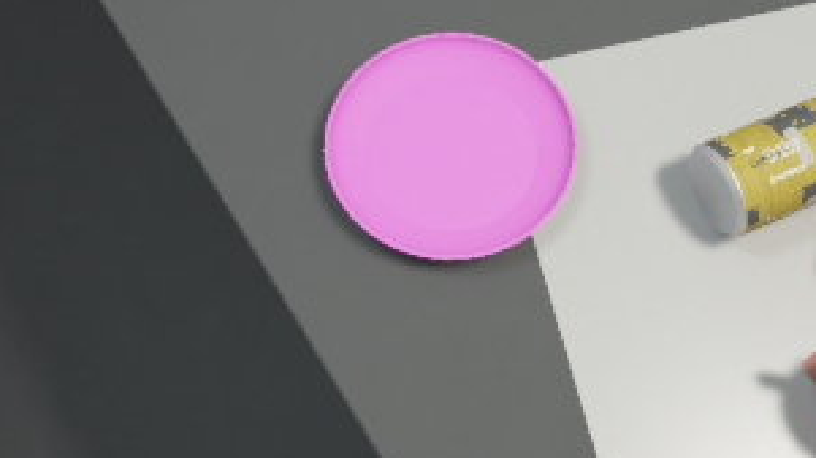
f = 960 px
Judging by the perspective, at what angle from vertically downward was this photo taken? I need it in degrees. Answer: roughly 22 deg
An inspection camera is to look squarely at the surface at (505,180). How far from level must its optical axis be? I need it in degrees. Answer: roughly 90 deg
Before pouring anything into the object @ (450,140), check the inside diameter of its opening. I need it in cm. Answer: roughly 19.2 cm
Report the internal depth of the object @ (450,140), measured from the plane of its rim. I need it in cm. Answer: roughly 2.0 cm
